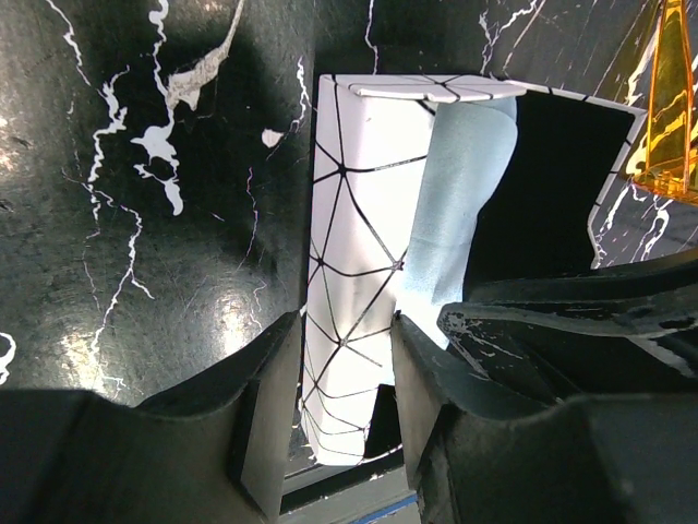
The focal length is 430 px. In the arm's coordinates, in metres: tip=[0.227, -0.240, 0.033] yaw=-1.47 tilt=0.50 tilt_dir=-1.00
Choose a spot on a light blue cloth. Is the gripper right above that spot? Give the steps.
Light blue cloth: at (473, 137)
Going straight down, the gripper lands at: (345, 321)
Error right in the image ≈ 0.055 m
Error up in the image ≈ 0.054 m
Image right, in the arm's axes = (cos(yaw), sin(yaw)) = (cos(-1.47), sin(-1.47)) = (0.101, -0.995)
Image up, in the arm's axes = (-sin(yaw), cos(yaw)) = (0.995, 0.101)
Move = error right × image right + error up × image up = 0.055 × (0.101, -0.995) + 0.054 × (0.995, 0.101) = (0.059, -0.049) m
New position = tip + move = (0.227, -0.240) + (0.059, -0.049) = (0.286, -0.289) m
Length of the move = √(0.059² + (-0.049)²) = 0.077 m
Lined up (within 0.02 m)? 0.077 ≥ 0.02, so no
